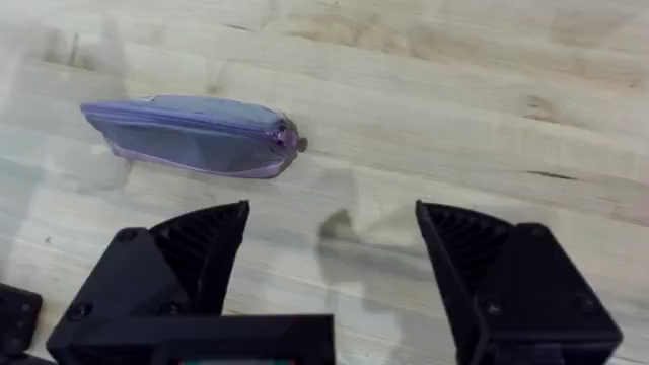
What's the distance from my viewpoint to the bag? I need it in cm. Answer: 35.9
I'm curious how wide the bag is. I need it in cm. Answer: 8.2
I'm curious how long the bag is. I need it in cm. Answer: 22.1
